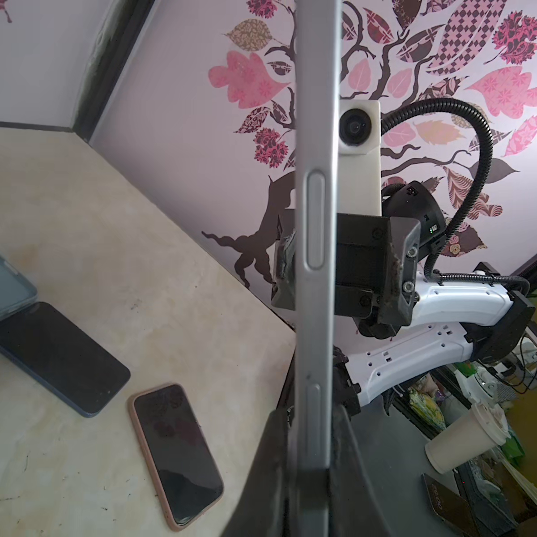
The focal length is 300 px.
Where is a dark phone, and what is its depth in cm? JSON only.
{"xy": [36, 336], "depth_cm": 35.6}
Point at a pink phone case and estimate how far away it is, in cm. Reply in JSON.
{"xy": [134, 418], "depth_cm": 37.0}
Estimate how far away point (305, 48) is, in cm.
5.3
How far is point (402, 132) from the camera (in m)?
0.691
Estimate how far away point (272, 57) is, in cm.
68.9
